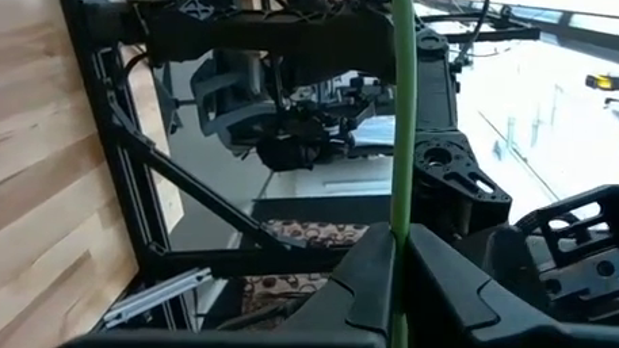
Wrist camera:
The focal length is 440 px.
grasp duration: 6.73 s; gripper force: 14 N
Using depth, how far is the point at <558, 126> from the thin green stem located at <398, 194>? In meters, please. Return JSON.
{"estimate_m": 4.47}

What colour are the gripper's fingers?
The gripper's fingers are black.

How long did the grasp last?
The grasp lasted 6.73 s.

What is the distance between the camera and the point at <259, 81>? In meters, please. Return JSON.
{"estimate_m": 2.00}

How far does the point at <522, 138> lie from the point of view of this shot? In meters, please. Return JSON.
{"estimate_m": 4.55}

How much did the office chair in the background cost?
The photo doesn't show what the chair cost, so I can't tell.

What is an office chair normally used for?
An office chair is normally used for sitting on, often while working at a desk.

